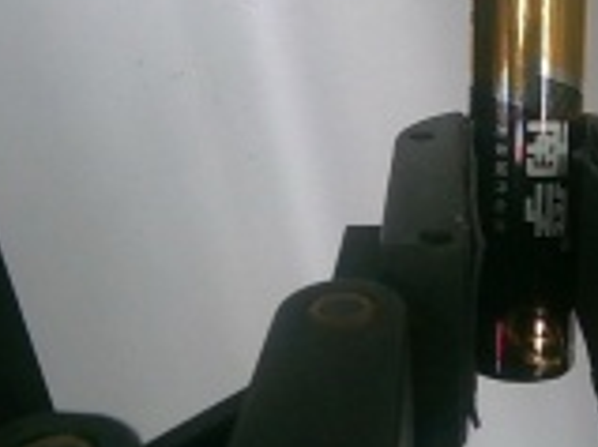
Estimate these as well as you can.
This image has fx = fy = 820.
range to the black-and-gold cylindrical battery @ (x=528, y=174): 9.4 centimeters
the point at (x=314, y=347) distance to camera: 6.9 centimeters
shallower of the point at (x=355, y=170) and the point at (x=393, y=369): the point at (x=393, y=369)
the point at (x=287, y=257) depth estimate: 24.0 centimeters
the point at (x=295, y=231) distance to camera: 23.8 centimeters
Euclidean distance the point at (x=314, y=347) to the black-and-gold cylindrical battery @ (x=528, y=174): 3.9 centimeters
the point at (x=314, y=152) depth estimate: 23.1 centimeters
